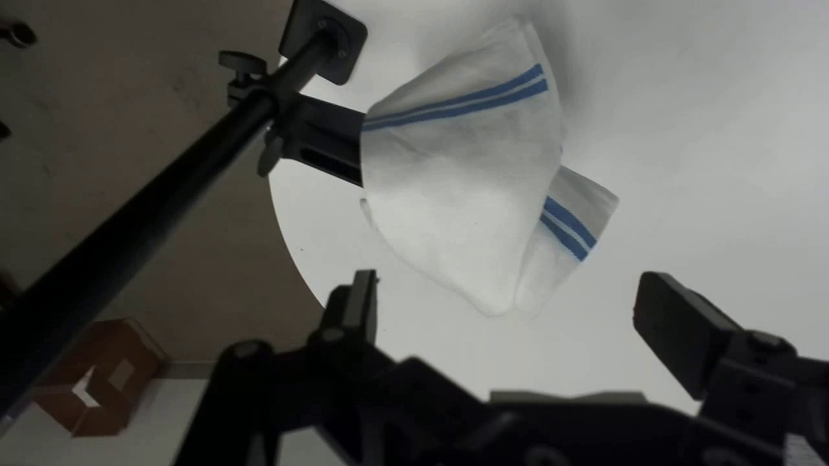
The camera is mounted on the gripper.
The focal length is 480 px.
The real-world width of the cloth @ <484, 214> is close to 14.2 centimetres.
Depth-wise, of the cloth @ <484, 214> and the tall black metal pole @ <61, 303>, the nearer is the tall black metal pole.
